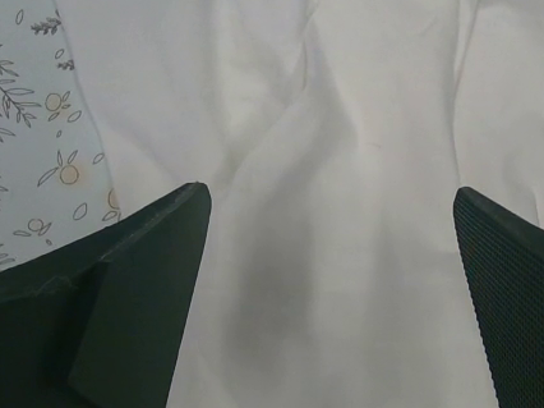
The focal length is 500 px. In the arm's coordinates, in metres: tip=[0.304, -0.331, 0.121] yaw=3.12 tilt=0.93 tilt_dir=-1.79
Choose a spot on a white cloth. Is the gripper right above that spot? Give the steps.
White cloth: at (321, 17)
Spot straight below the gripper: (275, 177)
Error right in the picture ≈ 0.022 m
Error up in the picture ≈ 0.081 m
Picture right, in the arm's axes = (cos(yaw), sin(yaw)) = (cos(3.12), sin(3.12)) = (-1.000, 0.022)
Picture up, in the arm's axes = (-sin(yaw), cos(yaw)) = (-0.022, -1.000)
Move = error right × picture right + error up × picture up = 0.022 × (-1.000, 0.022) + 0.081 × (-0.022, -1.000) = (-0.024, -0.081) m
Goal = tip + move = (0.304, -0.331) + (-0.024, -0.081) = (0.280, -0.412) m
Length of the move = √((-0.024)² + (-0.081)²) = 0.084 m
Lined up (within 0.02 m)? 0.084 ≥ 0.02, so no
